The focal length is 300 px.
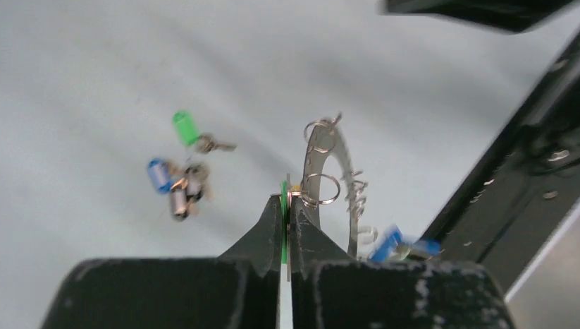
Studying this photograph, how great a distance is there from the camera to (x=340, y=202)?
42.1 cm

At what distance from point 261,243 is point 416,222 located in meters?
0.389

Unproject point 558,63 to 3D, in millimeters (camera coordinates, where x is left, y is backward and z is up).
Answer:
(-370, -412, 139)

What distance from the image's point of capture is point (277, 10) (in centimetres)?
40.8

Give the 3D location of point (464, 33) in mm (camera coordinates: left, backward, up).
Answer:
(-238, -410, 179)

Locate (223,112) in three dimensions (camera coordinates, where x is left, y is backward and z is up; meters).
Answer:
(0.092, -0.415, 0.071)

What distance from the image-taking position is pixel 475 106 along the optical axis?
1.363 ft

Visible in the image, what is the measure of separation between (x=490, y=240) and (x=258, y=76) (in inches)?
15.50

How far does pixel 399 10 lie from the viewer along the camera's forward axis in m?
0.171

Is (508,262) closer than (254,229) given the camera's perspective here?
No

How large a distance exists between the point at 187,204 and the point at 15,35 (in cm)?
32.6

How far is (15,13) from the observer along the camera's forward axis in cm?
40.8

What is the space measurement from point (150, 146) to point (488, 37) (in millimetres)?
488

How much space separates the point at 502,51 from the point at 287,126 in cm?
31.3

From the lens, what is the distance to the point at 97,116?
415mm

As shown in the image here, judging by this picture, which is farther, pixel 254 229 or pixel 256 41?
pixel 256 41

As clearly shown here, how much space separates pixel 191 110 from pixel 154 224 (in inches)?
6.57

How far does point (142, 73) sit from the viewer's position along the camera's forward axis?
1.352 ft

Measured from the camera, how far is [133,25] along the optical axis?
409mm

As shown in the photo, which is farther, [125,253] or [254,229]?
[125,253]

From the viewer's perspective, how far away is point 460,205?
422 millimetres
